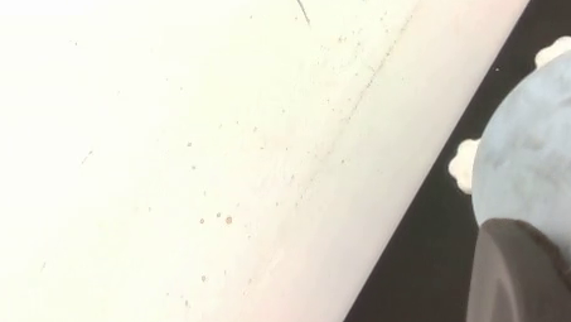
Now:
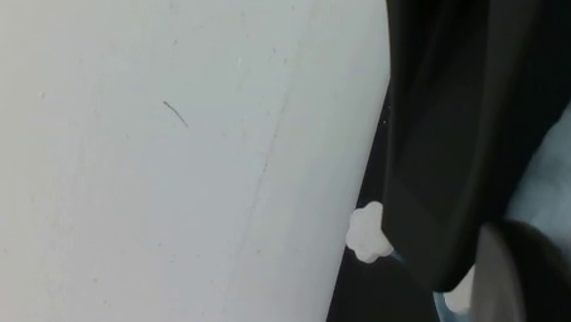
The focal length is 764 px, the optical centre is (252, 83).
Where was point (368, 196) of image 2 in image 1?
[462, 135]
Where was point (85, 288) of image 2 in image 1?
[179, 148]
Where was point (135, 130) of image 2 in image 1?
[258, 11]
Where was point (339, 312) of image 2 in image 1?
[405, 238]
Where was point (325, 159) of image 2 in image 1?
[429, 88]
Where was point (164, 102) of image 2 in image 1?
out of view
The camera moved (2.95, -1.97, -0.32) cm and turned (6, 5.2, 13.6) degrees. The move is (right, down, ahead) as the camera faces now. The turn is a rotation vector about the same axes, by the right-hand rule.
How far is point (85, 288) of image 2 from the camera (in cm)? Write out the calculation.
Match in image 1: (179, 148)
Lens distortion: small
Without the rotation = (179, 148) rotated by (-6, -5.2, -13.6) degrees = (135, 254)
Shift in x = 135 - 85 = 50 px
Pixels from centre = 135 - 252 = -117 px
Depth = (focal length * move right - pixels from centre * move ahead) / shift = (764 * 2.95 - (-117) * (-0.32)) / 50 = (2253.8 - 37.44) / 50 = 2216.36 / 50 = 44.3 cm
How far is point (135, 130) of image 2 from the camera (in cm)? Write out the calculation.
Match in image 1: (258, 11)
Lens distortion: small
Without the rotation = (258, 11) rotated by (-6, -5.2, -13.6) degrees = (182, 99)
Shift in x = 182 - 135 = 47 px
Pixels from centre = 182 - 252 = -70 px
Depth = (focal length * move right - pixels from centre * move ahead) / shift = (764 * 2.95 - (-70) * (-0.32)) / 47 = (2253.8 - 22.4) / 47 = 2231.4 / 47 = 47.5 cm
